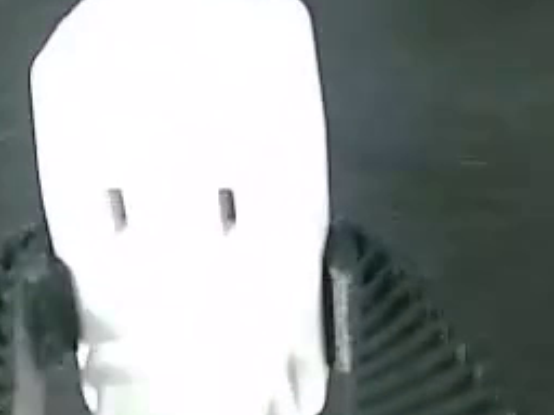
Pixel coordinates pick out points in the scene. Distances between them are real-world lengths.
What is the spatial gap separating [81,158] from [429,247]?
114mm

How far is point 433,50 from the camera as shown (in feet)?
0.648

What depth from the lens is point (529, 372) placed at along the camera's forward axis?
0.229 metres

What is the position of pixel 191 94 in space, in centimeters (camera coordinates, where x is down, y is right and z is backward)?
(-1.3, -1.0, -11.4)

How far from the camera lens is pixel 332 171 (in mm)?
206

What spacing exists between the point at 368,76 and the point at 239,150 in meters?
0.088

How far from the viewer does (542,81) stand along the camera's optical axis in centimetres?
20.2

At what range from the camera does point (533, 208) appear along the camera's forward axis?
213 millimetres

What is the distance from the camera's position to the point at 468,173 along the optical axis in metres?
0.209

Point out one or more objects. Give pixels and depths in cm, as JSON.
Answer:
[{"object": "held socket", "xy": [176, 161], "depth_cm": 11.6}]

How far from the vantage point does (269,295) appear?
121 mm

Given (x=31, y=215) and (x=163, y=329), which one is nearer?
(x=163, y=329)

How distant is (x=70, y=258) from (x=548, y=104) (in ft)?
0.391

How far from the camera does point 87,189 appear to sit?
0.386ft

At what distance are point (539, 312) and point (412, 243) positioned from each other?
0.034 metres

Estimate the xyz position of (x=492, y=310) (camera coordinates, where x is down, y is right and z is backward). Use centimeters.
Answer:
(2.2, 4.7, -22.2)
